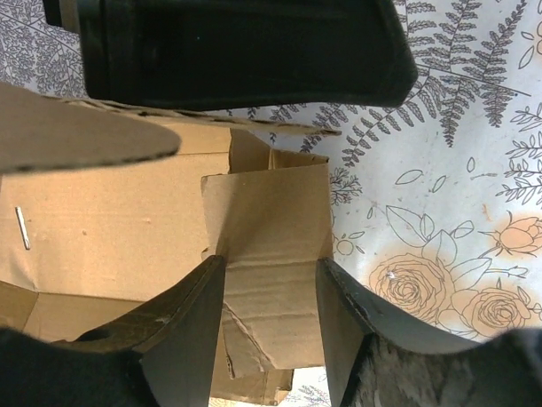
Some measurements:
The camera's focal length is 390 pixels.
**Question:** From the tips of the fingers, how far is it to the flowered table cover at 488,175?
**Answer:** roughly 10.4 centimeters

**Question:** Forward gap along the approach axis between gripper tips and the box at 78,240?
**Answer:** roughly 6.2 centimeters

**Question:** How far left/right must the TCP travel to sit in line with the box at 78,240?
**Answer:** left by 12.2 centimeters

